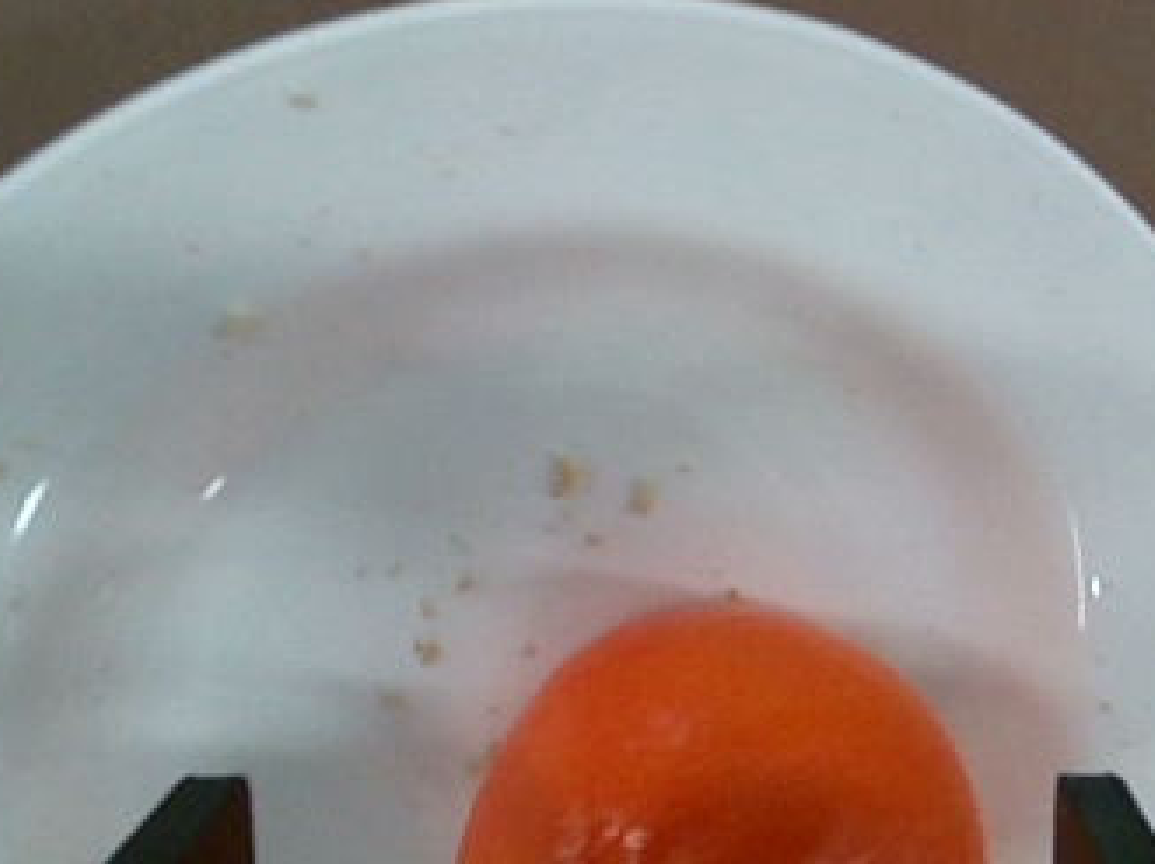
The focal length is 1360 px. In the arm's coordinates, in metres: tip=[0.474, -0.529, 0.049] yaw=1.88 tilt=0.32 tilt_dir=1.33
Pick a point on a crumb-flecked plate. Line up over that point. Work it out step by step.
Crumb-flecked plate: at (313, 386)
Going straight down, the gripper lands at: (649, 782)
Gap right in the picture: about -0.036 m
Gap up in the picture: about 0.044 m
Picture right, in the arm's axes = (cos(yaw), sin(yaw)) = (cos(1.88), sin(1.88)) = (-0.304, 0.953)
Picture up, in the arm's axes = (-sin(yaw), cos(yaw)) = (-0.953, -0.304)
Move = gap right * picture right + gap up * picture up = -0.036 * (-0.304, 0.953) + 0.044 * (-0.953, -0.304) = (-0.031, -0.048) m
New position = tip + move = (0.474, -0.529) + (-0.031, -0.048) = (0.443, -0.577) m
Length of the move = sqrt((-0.031)^2 + (-0.048)^2) = 0.057 m
Lined up to begin with (within 0.02 m)? 0.057 >= 0.02, so no
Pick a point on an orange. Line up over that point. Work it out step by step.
Orange: at (722, 855)
Going straight down, the gripper lands at: (649, 782)
Gap right in the picture: about 0.008 m
Gap up in the picture: about -0.006 m
Picture right, in the arm's axes = (cos(yaw), sin(yaw)) = (cos(1.88), sin(1.88)) = (-0.304, 0.953)
Picture up, in the arm's axes = (-sin(yaw), cos(yaw)) = (-0.953, -0.304)
Move = gap right * picture right + gap up * picture up = 0.008 * (-0.304, 0.953) + (-0.006) * (-0.953, -0.304) = (0.003, 0.009) m
New position = tip + move = (0.474, -0.529) + (0.003, 0.009) = (0.477, -0.520) m
Length of the move = sqrt(0.003^2 + 0.009^2) = 0.009 m
Lined up to begin with (within 0.02 m)? 0.009 < 0.02, so yes
